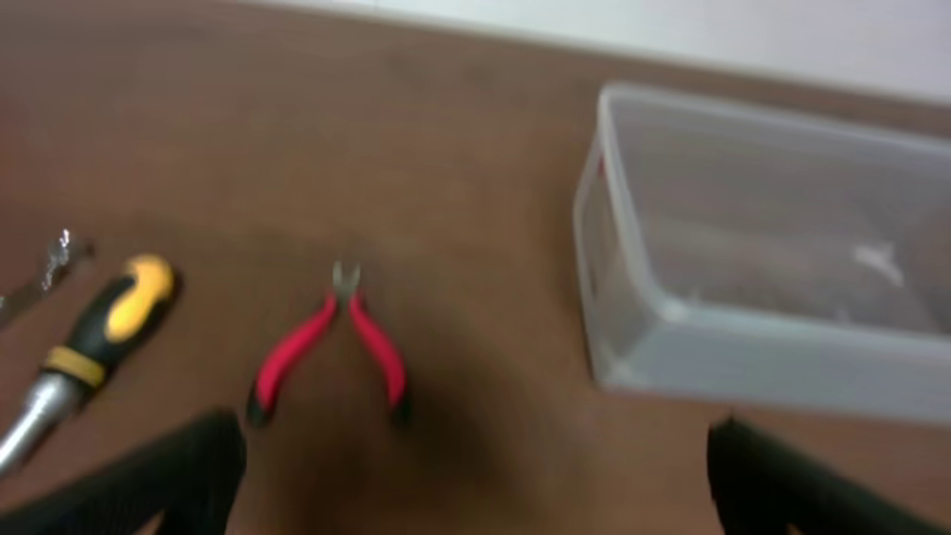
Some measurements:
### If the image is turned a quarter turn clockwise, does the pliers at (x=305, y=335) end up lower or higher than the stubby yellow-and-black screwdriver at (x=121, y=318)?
lower

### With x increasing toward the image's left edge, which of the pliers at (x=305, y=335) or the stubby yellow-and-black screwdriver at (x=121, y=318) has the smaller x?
the pliers

